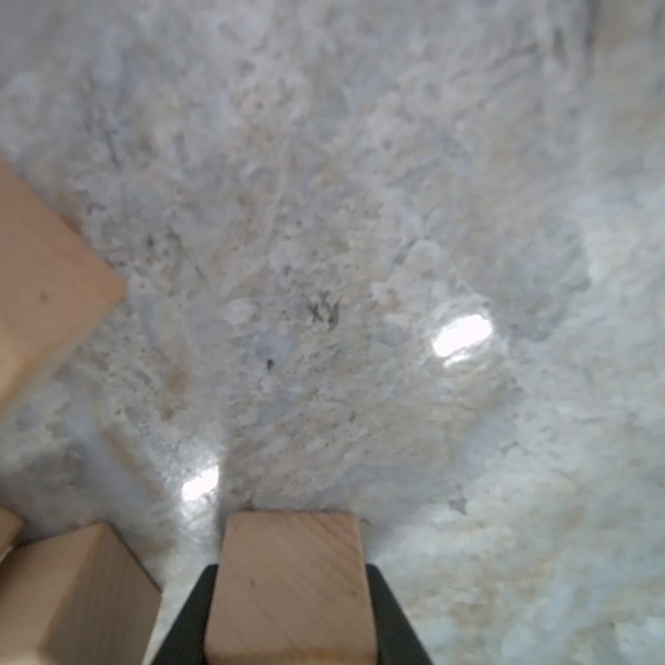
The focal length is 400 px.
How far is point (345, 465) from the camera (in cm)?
8.9
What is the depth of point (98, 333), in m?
0.077
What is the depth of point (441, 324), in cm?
7.5
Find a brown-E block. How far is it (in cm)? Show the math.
Position in the image: (291, 631)
Endpoints: (210, 613), (372, 613)
Span in pixels = 372 - 210 = 162 px
True span ~ 3.0 cm
Depth = focal length * true span / span in pixels = 400 * 3.0 / 162 = 7.4 cm
